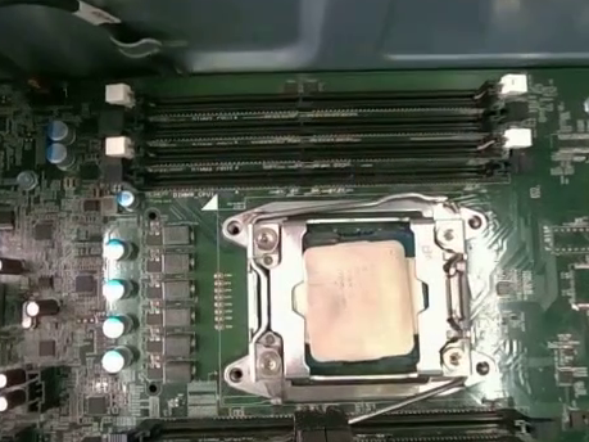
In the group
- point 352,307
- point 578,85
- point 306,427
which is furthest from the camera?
point 578,85

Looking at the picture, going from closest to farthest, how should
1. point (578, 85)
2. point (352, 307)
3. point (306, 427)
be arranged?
1. point (306, 427)
2. point (352, 307)
3. point (578, 85)

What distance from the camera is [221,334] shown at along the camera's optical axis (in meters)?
0.193

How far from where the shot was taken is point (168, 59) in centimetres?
20.0

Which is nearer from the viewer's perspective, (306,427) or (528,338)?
(306,427)

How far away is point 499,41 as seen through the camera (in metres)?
0.190

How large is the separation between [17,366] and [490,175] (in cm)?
19.7

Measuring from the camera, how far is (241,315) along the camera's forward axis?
0.637 feet

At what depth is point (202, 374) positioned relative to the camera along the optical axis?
0.192 metres

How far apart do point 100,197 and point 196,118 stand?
0.049 metres

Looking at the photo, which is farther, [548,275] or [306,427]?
[548,275]

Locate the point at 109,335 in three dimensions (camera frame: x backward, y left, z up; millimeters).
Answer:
(-185, 68, -42)

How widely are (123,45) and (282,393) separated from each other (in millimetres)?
139

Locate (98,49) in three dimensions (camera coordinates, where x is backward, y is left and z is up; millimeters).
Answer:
(-186, 72, 63)

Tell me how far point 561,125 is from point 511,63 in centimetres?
3.2

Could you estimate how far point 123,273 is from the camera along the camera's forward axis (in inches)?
7.68

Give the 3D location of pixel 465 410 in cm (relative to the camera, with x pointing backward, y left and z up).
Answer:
(-19.0, -6.4, -7.2)

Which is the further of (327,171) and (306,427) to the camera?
(327,171)

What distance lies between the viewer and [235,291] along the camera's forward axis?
19.5cm

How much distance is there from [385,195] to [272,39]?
2.87 inches

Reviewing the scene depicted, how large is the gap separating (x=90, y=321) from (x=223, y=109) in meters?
0.097

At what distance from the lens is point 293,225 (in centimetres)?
19.2

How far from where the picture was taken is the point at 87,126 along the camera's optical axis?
0.203 metres
